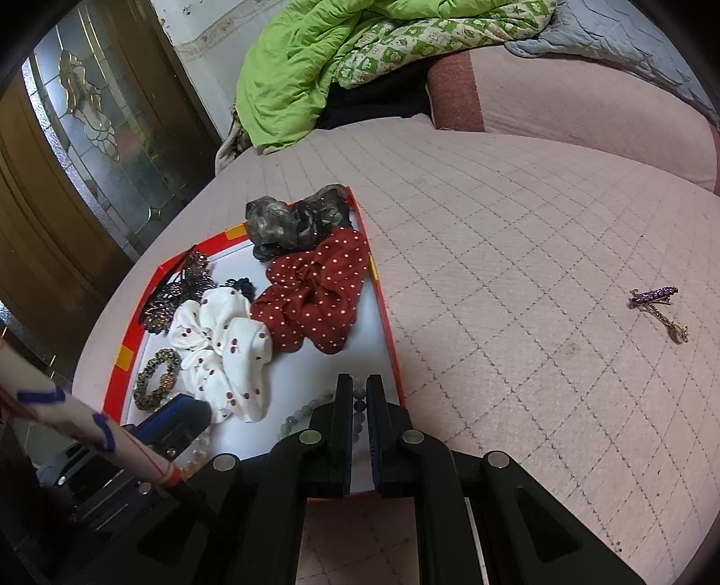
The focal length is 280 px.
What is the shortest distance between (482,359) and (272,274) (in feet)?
0.510

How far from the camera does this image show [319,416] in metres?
0.091

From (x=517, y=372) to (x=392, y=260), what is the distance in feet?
0.423

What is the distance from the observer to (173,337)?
0.162 meters

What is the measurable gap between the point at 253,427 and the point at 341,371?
66 millimetres

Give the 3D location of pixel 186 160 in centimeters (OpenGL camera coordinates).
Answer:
(-62.8, 56.1, -78.2)

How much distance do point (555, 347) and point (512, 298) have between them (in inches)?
1.83

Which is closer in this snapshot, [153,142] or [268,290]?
[268,290]

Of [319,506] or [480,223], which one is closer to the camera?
[319,506]

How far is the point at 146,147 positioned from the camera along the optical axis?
62.1 cm

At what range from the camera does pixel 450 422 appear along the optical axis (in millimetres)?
132

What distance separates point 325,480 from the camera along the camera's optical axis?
2.56 inches

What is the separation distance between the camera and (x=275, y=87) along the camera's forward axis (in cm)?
42.2

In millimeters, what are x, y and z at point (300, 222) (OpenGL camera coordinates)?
(-40, 64, -192)

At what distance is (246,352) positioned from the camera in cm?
13.6

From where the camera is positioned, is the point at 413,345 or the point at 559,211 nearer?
the point at 413,345

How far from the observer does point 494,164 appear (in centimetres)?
28.5
